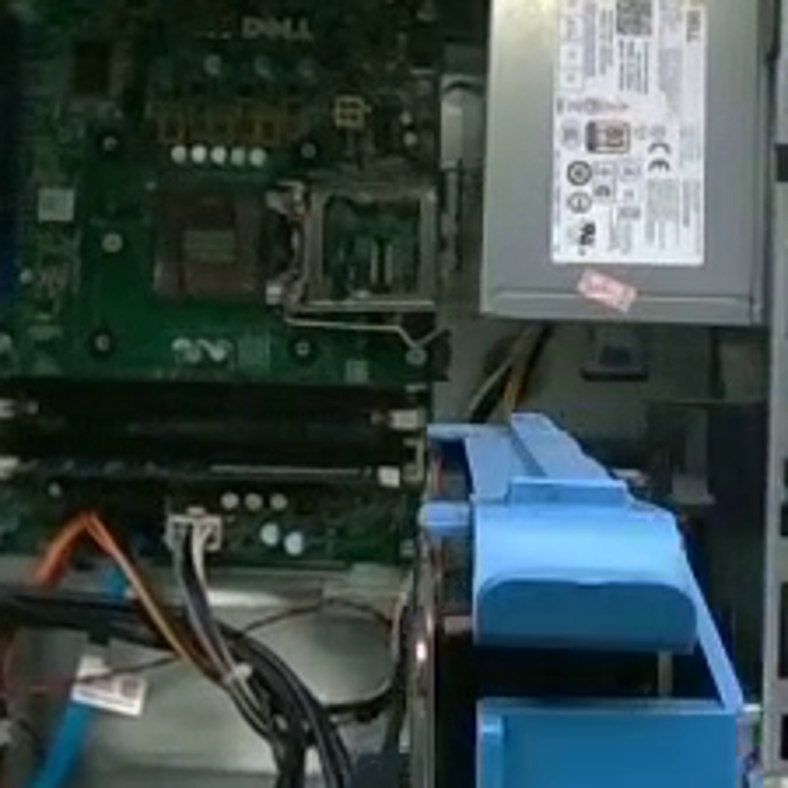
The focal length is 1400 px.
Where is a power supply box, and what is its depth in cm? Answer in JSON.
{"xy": [625, 113], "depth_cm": 39.0}
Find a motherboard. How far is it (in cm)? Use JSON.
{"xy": [141, 201], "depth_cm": 52.4}
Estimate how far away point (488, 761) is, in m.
0.11
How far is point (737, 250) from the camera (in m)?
0.39
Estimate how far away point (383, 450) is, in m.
0.52
